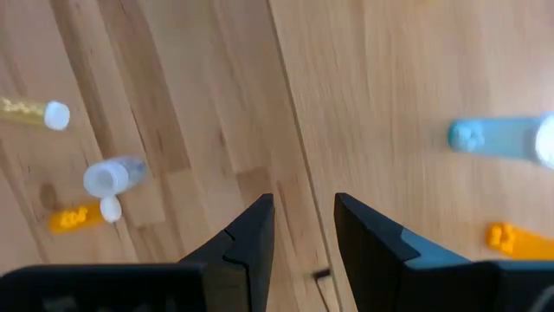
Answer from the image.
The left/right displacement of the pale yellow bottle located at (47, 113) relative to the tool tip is 9.6 inches left.
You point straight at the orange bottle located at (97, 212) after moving 8.4 inches left and 4.3 inches down.
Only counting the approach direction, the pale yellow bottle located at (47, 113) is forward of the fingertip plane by 6.8 inches.
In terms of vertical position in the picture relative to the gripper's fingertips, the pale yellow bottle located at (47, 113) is further up.
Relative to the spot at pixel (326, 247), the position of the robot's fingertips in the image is higher.
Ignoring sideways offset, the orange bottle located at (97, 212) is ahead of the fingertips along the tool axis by 6.5 inches.
